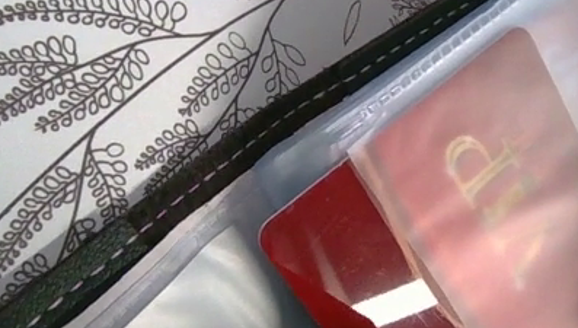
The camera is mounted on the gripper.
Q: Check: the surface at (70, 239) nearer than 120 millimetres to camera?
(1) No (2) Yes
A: 2
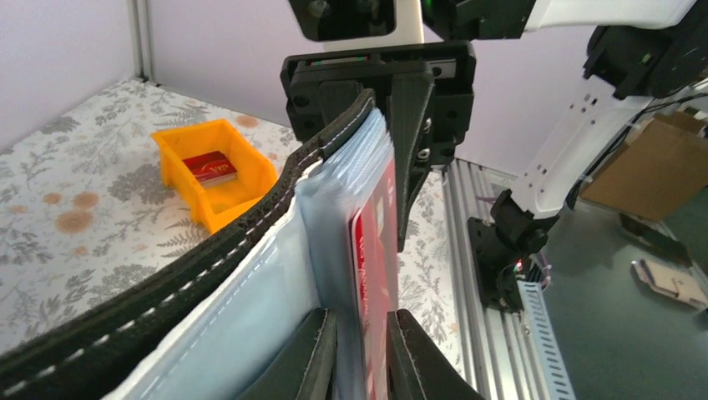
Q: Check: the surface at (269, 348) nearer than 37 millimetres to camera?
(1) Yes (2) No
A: 2
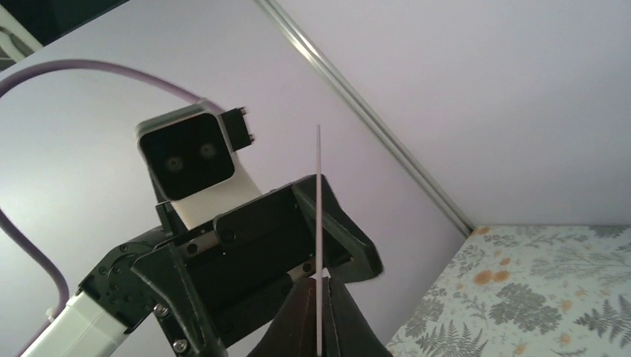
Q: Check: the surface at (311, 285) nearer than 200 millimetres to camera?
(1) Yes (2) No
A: 1
